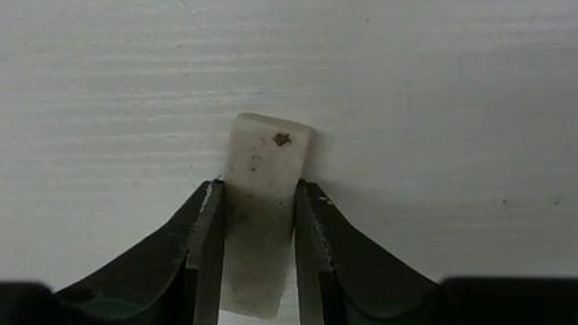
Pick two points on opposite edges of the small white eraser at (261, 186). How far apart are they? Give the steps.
Actual span ≈ 5.6 cm
Edge pixels: (239, 313), (274, 118)
Span in pixels = √((274 - 239)² + (313 - 118)²) = 198 px
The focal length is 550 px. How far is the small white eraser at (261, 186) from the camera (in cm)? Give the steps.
Depth = focal length × actual span / span in pixels = 550 × 5.6 / 198 = 15.6 cm
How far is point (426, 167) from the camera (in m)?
0.14
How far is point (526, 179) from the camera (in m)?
0.14
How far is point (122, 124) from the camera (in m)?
0.16
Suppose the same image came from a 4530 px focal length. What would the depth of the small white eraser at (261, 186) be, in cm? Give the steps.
Depth = focal length × actual span / span in pixels = 4530 × 5.6 / 198 = 128.1 cm
